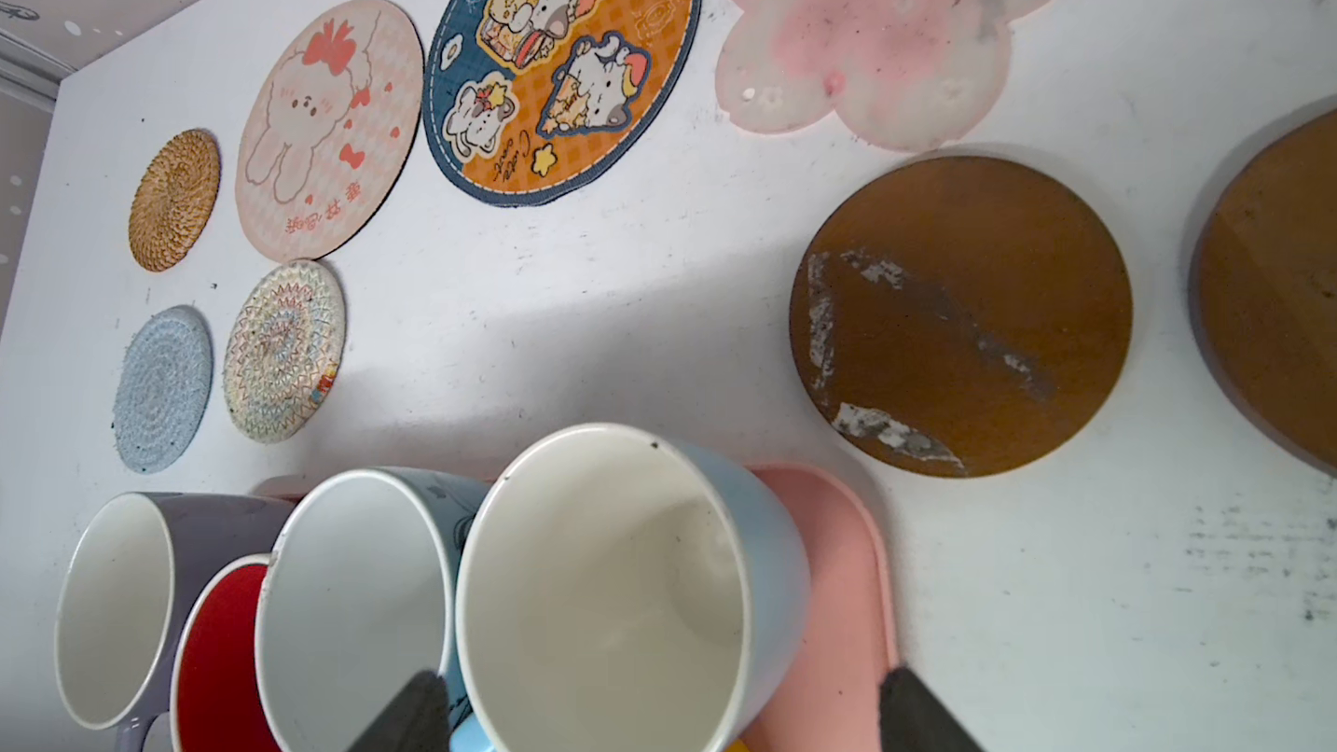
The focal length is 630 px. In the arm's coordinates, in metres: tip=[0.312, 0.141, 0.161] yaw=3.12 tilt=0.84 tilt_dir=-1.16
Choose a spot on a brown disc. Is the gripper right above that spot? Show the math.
Brown disc: at (961, 319)
Spot straight below the gripper: (752, 655)
Error right in the picture ≈ 0.051 m
Error up in the picture ≈ 0.092 m
Picture right, in the arm's axes = (cos(yaw), sin(yaw)) = (cos(3.12), sin(3.12)) = (-1.000, 0.022)
Picture up, in the arm's axes = (-sin(yaw), cos(yaw)) = (-0.022, -1.000)
Move = error right × picture right + error up × picture up = 0.051 × (-1.000, 0.022) + 0.092 × (-0.022, -1.000) = (-0.053, -0.091) m
Goal = tip + move = (0.312, 0.141) + (-0.053, -0.091) = (0.259, 0.050) m
Distance to move = √((-0.053)² + (-0.091)²) = 0.105 m
Lined up (within 0.02 m)? 0.105 ≥ 0.02, so no
